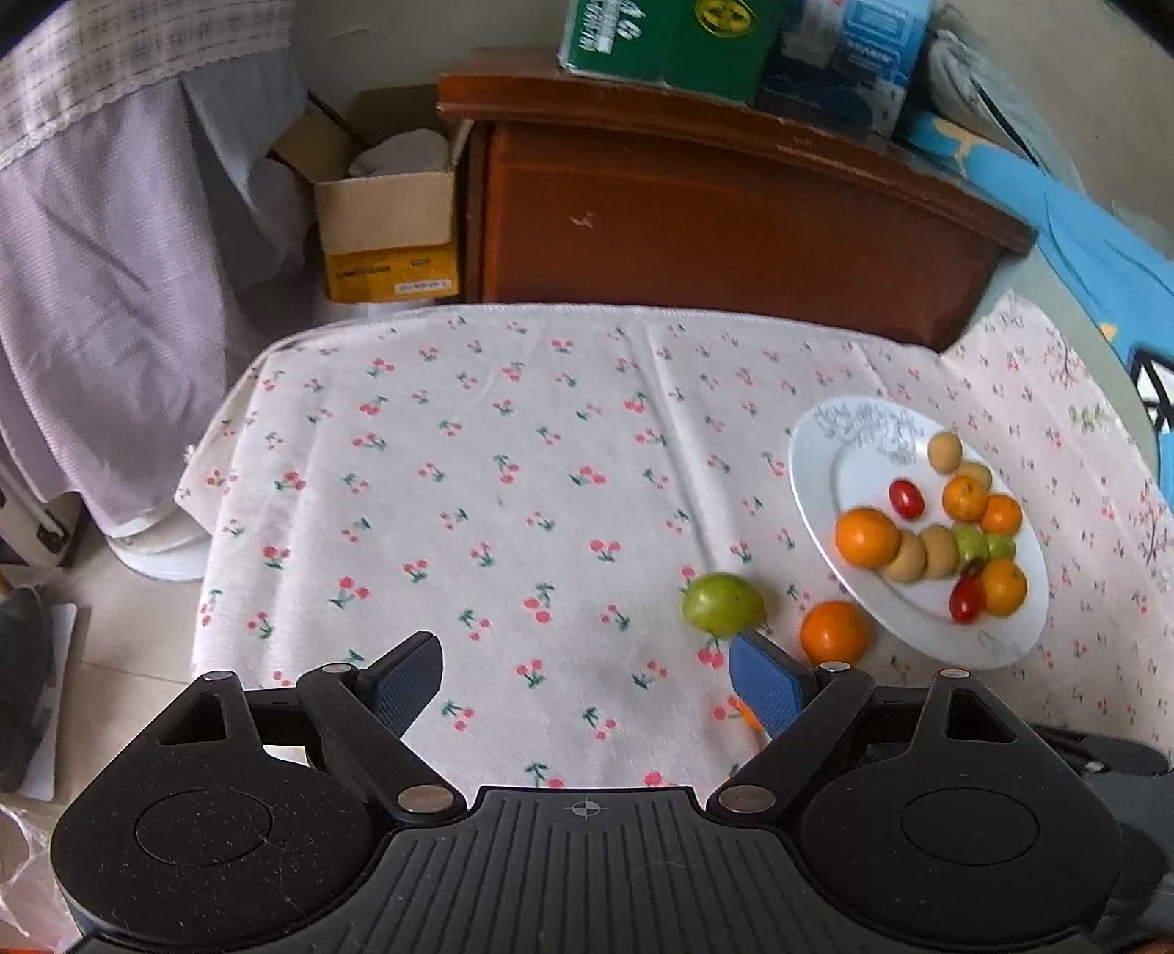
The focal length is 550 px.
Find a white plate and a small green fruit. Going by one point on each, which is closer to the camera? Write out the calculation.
White plate: pixel (850, 445), depth ≈ 31.7 cm
Small green fruit: pixel (719, 604), depth ≈ 21.7 cm
Compare the depths: 21.7 < 31.7
Closer to the camera: small green fruit
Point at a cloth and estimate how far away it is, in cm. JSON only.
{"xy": [515, 481], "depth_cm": 27.0}
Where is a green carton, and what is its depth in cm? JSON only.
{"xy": [711, 48], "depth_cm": 22.4}
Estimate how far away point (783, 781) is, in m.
0.07
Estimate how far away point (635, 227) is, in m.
0.33
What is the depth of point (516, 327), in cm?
34.7
